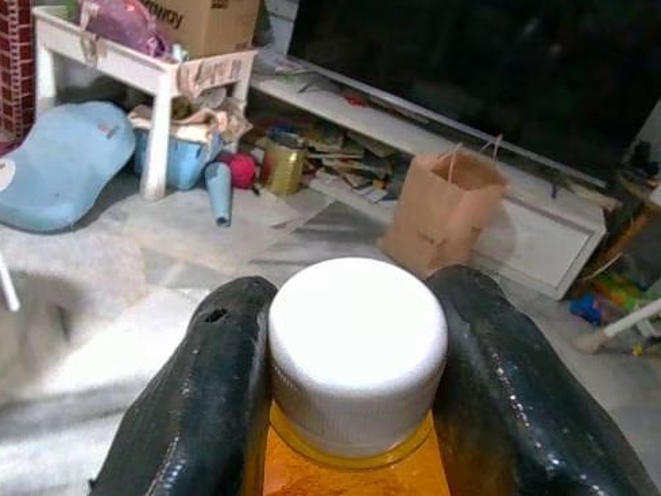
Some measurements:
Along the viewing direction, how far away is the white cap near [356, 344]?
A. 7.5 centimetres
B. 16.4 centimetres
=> A
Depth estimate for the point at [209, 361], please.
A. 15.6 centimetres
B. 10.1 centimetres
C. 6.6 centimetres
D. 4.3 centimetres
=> C
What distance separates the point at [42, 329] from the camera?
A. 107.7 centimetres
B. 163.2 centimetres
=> A
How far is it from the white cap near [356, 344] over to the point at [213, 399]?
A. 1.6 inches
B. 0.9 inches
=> B
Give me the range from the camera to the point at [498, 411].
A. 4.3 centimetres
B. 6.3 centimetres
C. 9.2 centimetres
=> B
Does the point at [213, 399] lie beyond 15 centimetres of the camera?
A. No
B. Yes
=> A
